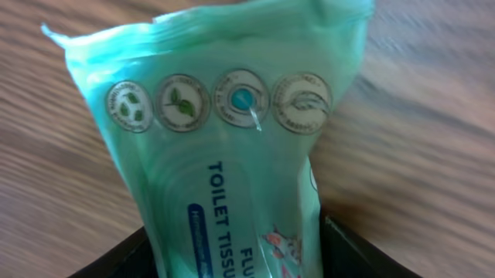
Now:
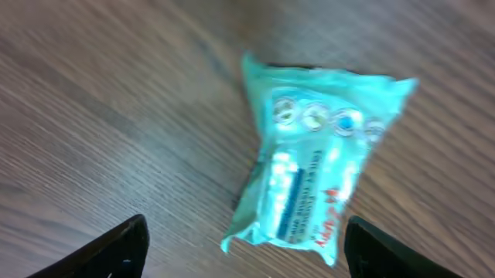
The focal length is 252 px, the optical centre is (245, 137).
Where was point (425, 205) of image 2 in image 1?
out of view
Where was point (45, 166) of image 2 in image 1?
out of view
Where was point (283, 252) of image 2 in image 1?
out of view
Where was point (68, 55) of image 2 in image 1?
hidden
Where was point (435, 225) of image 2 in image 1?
out of view
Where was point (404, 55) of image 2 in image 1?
out of view
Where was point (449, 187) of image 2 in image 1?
out of view
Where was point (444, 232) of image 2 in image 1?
out of view
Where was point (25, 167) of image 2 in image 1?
out of view
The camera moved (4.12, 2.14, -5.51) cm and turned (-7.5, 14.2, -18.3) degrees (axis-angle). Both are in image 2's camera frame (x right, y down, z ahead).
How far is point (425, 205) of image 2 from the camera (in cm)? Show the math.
Same point in image 1: out of view, so can't triangulate
Depth ≈ 17.3 cm
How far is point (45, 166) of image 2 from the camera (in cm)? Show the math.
Same point in image 1: out of view, so can't triangulate
Depth ≈ 17.2 cm
